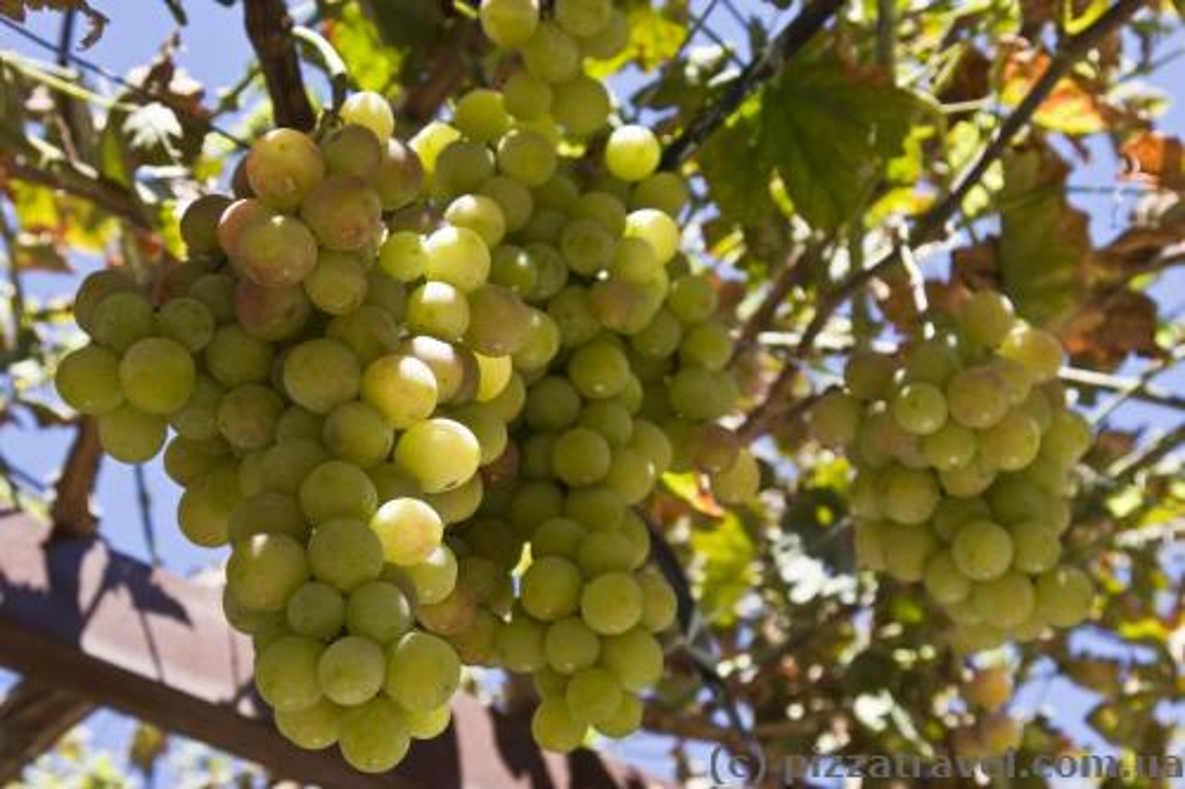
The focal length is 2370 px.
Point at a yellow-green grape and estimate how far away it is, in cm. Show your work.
Position in the image: (439, 453)
Endpoints: (396, 448), (479, 458)
Span in the image = sqrt((479 - 396)^2 + (458 - 448)^2) = 84 px
Real span: about 2.5 cm
Depth = focal length * real span / span in the image = 2370 * 2.5 / 84 = 70.5 cm
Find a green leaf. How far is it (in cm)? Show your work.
Position in the image: (1039, 235)
Endpoints: (1032, 148), (1048, 323)
Span in the image = sqrt((1048 - 1032)^2 + (323 - 148)^2) = 176 px
Real span: about 8.0 cm
Depth = focal length * real span / span in the image = 2370 * 8.0 / 176 = 107.7 cm
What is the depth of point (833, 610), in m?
1.360
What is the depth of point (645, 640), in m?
0.787
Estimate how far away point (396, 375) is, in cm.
70.7
